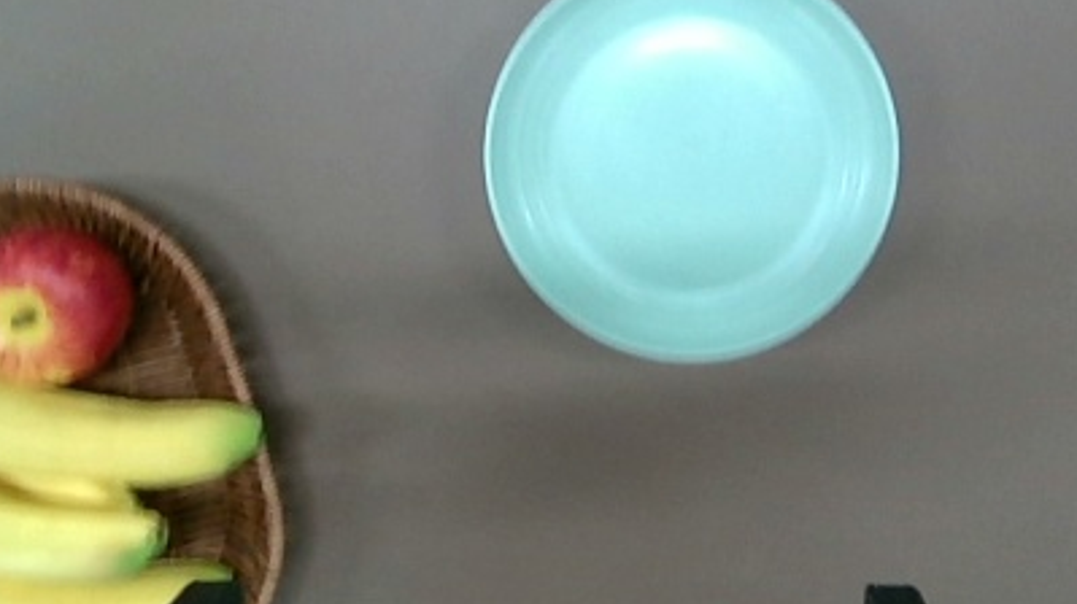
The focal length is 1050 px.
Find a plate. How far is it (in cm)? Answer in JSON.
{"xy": [697, 146], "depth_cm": 51.6}
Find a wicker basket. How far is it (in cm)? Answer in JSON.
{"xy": [174, 354], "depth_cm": 53.4}
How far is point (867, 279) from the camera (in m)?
0.53
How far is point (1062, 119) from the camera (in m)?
0.52
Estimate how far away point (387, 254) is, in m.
0.54
